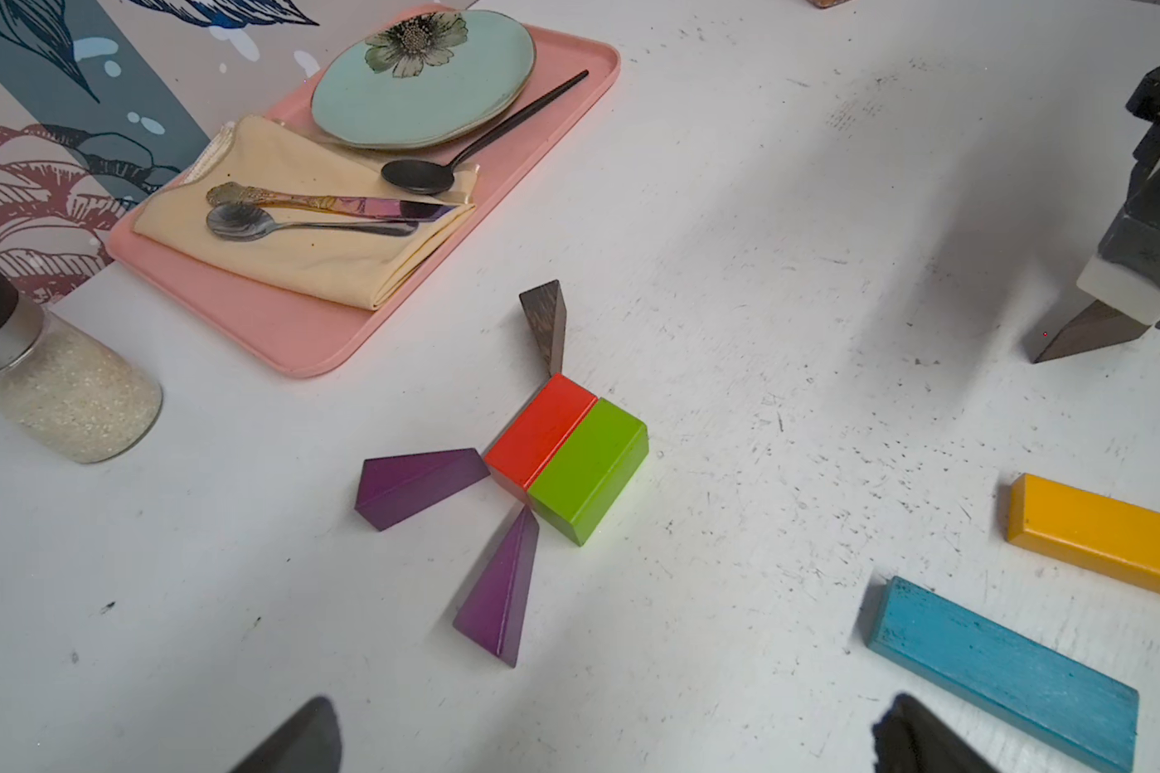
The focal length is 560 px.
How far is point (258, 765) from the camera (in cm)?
7.6
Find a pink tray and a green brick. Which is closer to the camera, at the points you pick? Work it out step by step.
Pink tray: pixel (303, 334), depth ~ 37.4 cm
Green brick: pixel (595, 462), depth ~ 27.2 cm
Comparison: 27.2 < 37.4
Closer: green brick
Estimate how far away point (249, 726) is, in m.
0.256
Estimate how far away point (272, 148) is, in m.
0.463
